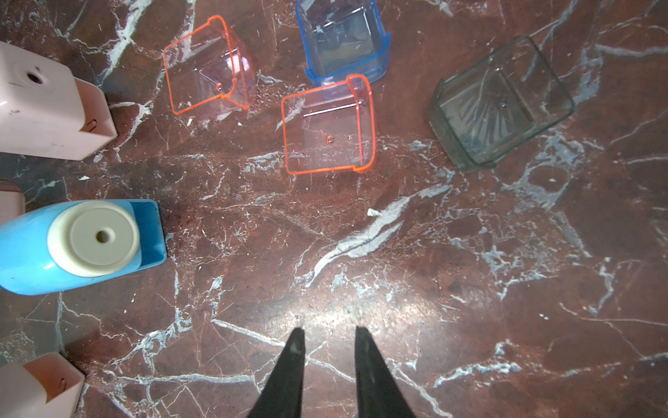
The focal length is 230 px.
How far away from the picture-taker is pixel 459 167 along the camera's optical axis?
0.529ft

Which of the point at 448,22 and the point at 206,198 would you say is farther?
the point at 206,198

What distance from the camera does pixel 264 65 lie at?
0.20m

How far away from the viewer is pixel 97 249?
0.520 ft

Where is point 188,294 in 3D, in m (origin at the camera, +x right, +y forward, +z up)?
(-0.130, 0.219, -0.078)

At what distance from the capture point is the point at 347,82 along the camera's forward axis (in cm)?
15.0

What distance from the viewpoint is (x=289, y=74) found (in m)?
0.19

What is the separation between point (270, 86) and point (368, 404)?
0.20 meters

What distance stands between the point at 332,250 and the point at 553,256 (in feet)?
0.48

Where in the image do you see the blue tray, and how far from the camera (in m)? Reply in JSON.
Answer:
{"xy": [343, 40], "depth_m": 0.178}

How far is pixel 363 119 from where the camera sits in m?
0.18

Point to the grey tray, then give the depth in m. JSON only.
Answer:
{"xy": [501, 103], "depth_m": 0.154}

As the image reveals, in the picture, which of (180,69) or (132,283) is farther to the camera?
(132,283)

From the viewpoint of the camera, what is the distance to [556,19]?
14.6 cm

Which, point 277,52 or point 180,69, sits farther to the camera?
point 180,69

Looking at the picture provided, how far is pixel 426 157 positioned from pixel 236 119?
0.519 ft

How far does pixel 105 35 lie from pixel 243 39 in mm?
160

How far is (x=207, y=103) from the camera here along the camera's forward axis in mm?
209

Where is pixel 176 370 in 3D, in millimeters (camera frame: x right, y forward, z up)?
(-146, 225, -147)
